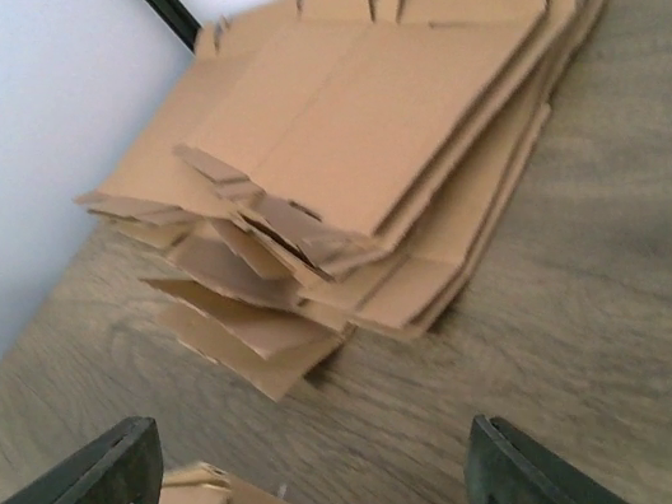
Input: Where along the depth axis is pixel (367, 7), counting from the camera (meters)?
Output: approximately 0.488 meters
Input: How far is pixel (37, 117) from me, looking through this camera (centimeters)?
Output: approximately 65.4 centimeters
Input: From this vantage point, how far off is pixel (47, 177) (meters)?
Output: approximately 0.673 meters
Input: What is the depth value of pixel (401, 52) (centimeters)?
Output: approximately 43.7 centimeters
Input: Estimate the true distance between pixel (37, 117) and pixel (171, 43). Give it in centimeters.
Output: approximately 23.8 centimeters
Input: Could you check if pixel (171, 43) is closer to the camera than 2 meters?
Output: yes
